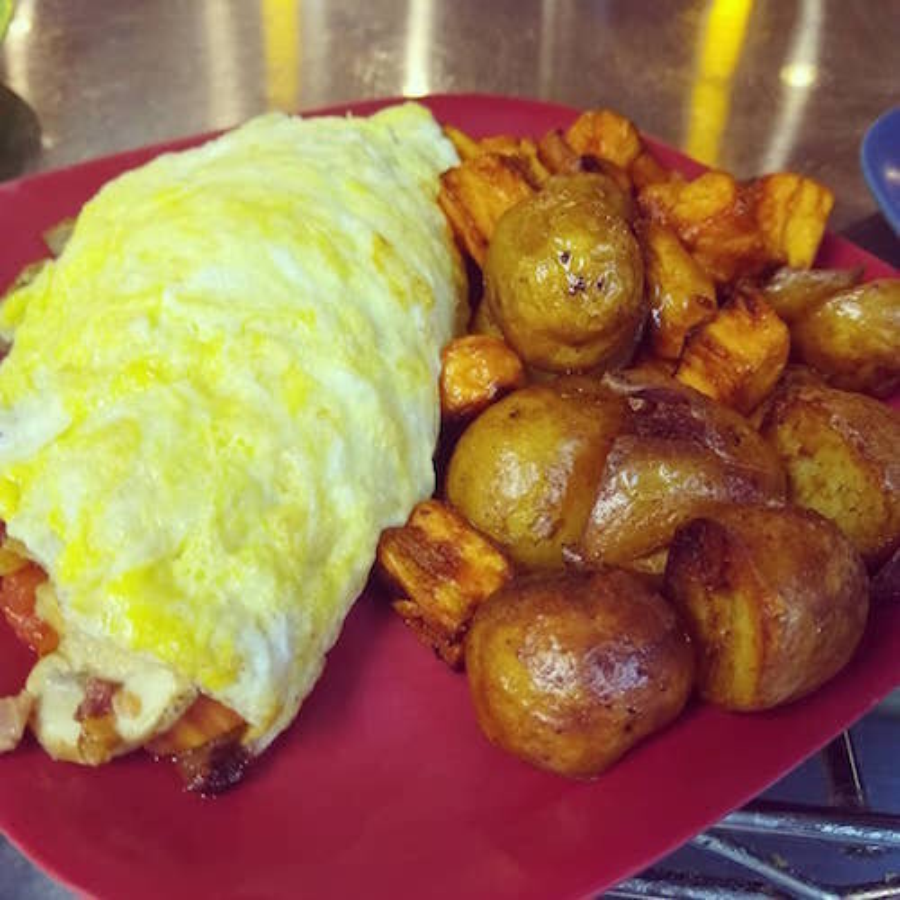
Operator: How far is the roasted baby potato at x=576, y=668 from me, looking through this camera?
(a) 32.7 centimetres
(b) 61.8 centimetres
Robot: a
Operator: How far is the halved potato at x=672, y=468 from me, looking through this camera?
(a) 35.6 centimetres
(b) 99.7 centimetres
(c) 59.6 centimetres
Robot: a
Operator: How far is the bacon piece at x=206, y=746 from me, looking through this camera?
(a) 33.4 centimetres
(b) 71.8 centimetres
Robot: a
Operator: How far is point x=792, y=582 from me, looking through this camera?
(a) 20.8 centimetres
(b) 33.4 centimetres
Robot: b
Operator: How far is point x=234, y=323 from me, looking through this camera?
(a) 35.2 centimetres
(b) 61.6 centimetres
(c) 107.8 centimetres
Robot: a
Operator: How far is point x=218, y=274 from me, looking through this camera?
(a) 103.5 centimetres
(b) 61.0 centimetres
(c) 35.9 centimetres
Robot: c
